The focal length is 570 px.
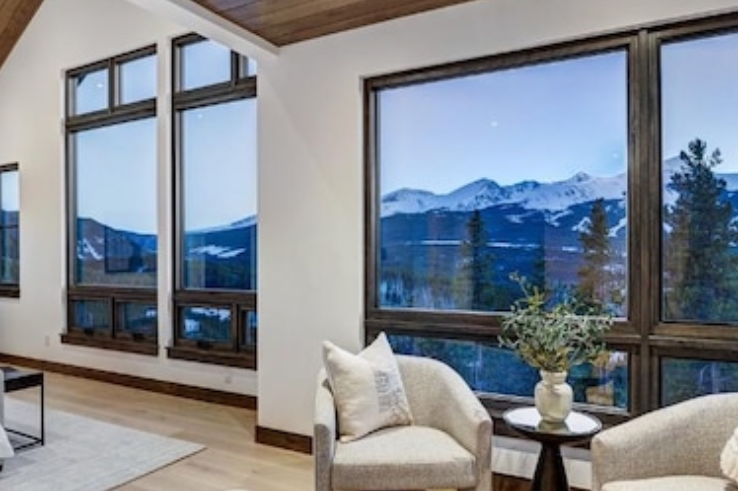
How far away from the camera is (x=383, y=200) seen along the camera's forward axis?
12.3 feet

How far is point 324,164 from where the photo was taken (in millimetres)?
3794

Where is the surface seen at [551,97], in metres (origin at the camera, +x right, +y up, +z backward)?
(1.01, 0.83, -3.30)

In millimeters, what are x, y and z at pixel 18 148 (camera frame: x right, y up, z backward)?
(-4223, 1162, -6544)

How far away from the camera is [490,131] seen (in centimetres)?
348

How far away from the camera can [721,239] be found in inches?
115

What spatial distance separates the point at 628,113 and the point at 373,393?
6.39ft

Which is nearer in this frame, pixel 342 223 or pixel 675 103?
pixel 675 103

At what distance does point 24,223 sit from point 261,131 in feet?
13.5

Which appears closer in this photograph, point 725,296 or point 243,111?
point 725,296

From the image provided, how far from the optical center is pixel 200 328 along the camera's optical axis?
5229 millimetres

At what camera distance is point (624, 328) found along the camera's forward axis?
3016mm

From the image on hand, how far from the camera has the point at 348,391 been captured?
2840 mm

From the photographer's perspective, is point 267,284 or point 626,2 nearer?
point 626,2

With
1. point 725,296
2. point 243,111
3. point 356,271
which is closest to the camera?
point 725,296

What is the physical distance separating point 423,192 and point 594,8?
1351mm

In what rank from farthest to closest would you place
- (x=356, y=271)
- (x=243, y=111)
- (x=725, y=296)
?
(x=243, y=111)
(x=356, y=271)
(x=725, y=296)

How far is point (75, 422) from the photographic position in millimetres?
4287

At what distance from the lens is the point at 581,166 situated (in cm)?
322

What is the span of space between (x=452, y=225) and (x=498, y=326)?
675 millimetres

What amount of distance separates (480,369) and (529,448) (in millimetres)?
497

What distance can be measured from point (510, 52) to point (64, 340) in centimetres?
539

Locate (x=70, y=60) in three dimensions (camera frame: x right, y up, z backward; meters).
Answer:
(-3.35, 2.07, -6.14)
